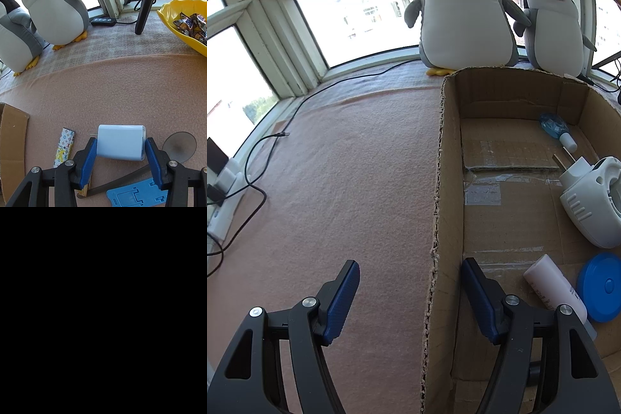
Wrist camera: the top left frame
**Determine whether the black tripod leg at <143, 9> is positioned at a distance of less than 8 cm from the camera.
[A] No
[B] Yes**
[A] No

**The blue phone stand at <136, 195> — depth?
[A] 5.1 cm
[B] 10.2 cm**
[B] 10.2 cm

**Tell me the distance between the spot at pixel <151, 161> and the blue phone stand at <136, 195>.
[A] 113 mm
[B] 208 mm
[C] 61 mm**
[C] 61 mm

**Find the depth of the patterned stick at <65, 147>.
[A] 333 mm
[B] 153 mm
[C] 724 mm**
[B] 153 mm

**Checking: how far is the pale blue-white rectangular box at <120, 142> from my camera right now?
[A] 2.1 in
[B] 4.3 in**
[B] 4.3 in

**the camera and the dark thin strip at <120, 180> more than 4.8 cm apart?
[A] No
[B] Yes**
[B] Yes

